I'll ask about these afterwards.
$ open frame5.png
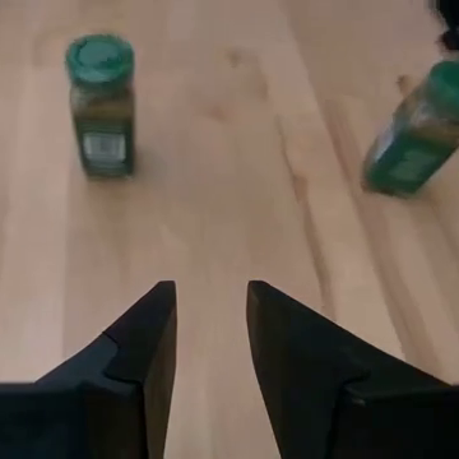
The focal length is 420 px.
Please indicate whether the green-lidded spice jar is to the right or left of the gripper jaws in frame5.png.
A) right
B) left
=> B) left
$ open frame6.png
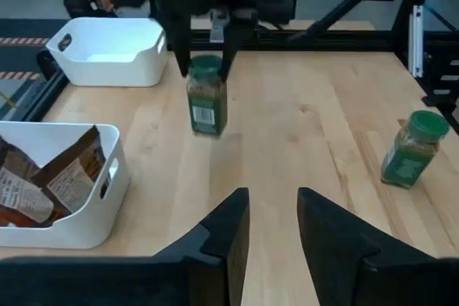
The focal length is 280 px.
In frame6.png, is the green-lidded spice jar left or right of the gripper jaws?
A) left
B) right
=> B) right
